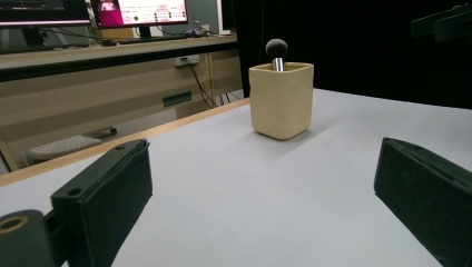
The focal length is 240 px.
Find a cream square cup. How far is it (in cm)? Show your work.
Location: (281, 97)
Edges: (281, 71), (281, 139)
Size in pixels = 139 - 71 = 68 px
Real size ~ 10.4 cm
Distance from the camera = focal length * real size / size in pixels = 240 * 10.4 / 68 = 36.7 cm
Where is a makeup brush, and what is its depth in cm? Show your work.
Location: (276, 47)
Edges: (267, 55), (285, 55)
Size in pixels = 285 - 267 = 18 px
Real size ~ 3.0 cm
Distance from the camera = focal length * real size / size in pixels = 240 * 3.0 / 18 = 40.0 cm
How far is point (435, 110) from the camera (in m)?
0.457
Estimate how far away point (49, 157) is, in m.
1.577
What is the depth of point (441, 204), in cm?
6.4
